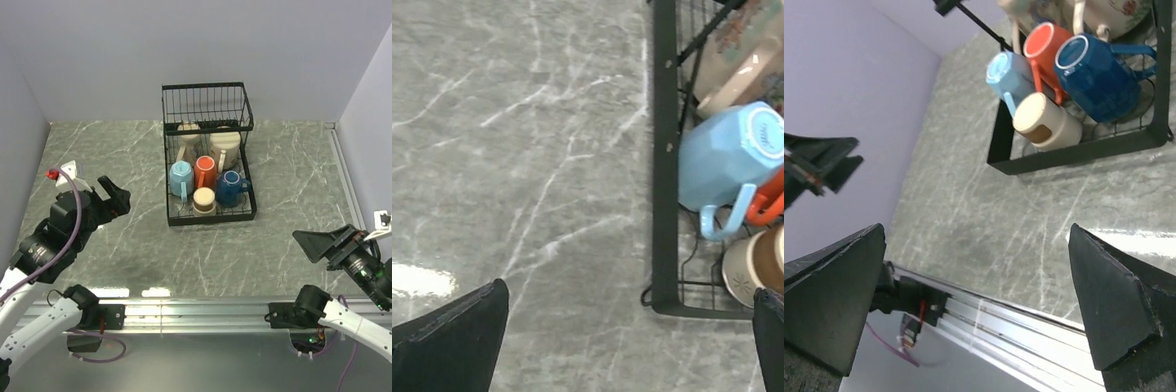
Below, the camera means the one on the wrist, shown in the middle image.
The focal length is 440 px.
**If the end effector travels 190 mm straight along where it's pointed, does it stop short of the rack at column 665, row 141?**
Yep

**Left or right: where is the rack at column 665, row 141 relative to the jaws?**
Right

